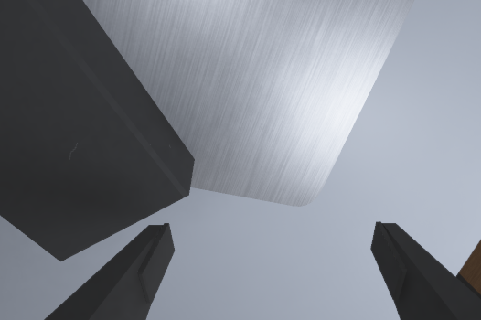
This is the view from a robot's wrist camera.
<question>Find the offset of the block from the fingertip point, expressed in the gripper frame. Answer in a sentence.</question>
<answer>The TCP reaches the block after a tool-frame translation of 6.3 centimetres to the left, 4.3 centimetres up and 0.9 centimetres forward.</answer>
<question>Compute the lateral displacement of pixel 198,261 from the center of the fingertips. Answer in a sentence.</question>
<answer>Relative to the jaws, the side-to-side position of pixel 198,261 is 4.5 centimetres to the left.</answer>
<question>Is the tool tip left of pixel 59,279? Return a boolean.</question>
<answer>False</answer>
<question>Quick one: in the hand's frame, is pixel 198,261 up or down from the tool line, and how far? Answer in a sentence.</question>
<answer>Relative to where the jaws point in the wrist view, pixel 198,261 is 6.6 centimetres down.</answer>
<question>Along the tool's pointing axis, how far past the tip is pixel 198,261? Answer in a sentence.</question>
<answer>The approach-axis offset between the TCP and pixel 198,261 is 4.4 centimetres.</answer>
